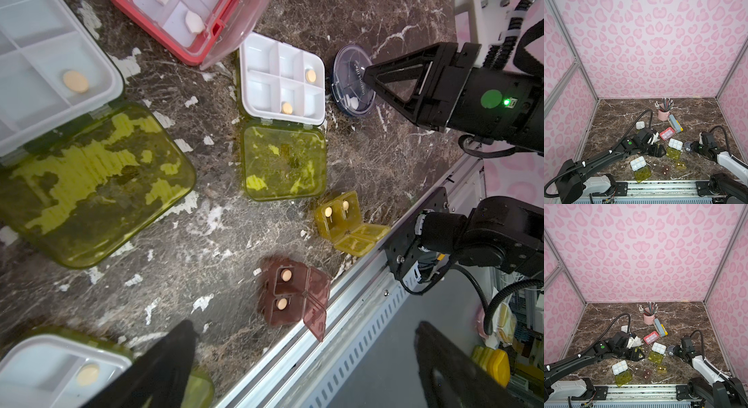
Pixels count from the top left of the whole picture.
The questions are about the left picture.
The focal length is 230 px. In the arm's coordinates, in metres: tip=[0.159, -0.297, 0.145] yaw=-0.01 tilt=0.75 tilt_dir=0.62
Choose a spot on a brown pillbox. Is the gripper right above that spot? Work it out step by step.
Brown pillbox: at (285, 293)
Going straight down, the gripper lands at: (212, 257)
Offset right in the image ≈ 0.063 m
Offset up in the image ≈ -0.041 m
Image right, in the arm's axes = (cos(yaw), sin(yaw)) = (cos(-0.01), sin(-0.01)) = (1.000, -0.010)
Image up, in the arm's axes = (-sin(yaw), cos(yaw)) = (0.010, 1.000)
Move = offset right × image right + offset up × image up = 0.063 × (1.000, -0.010) + (-0.041) × (0.010, 1.000) = (0.063, -0.042) m
New position = tip + move = (0.159, -0.297) + (0.063, -0.042) = (0.222, -0.339) m
Distance to move = √(0.063² + (-0.042)²) = 0.076 m
Lined up (within 0.02 m)? 0.076 ≥ 0.02, so no
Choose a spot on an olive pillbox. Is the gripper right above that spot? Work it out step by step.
Olive pillbox: at (338, 215)
Going straight down, the gripper lands at: (212, 257)
Offset right in the image ≈ 0.138 m
Offset up in the image ≈ 0.026 m
Image right, in the arm's axes = (cos(yaw), sin(yaw)) = (cos(-0.01), sin(-0.01)) = (1.000, -0.010)
Image up, in the arm's axes = (-sin(yaw), cos(yaw)) = (0.010, 1.000)
Move = offset right × image right + offset up × image up = 0.138 × (1.000, -0.010) + 0.026 × (0.010, 1.000) = (0.138, 0.025) m
New position = tip + move = (0.159, -0.297) + (0.138, 0.025) = (0.297, -0.272) m
Distance to move = √(0.138² + 0.025²) = 0.140 m
Lined up (within 0.02 m)? 0.140 ≥ 0.02, so no
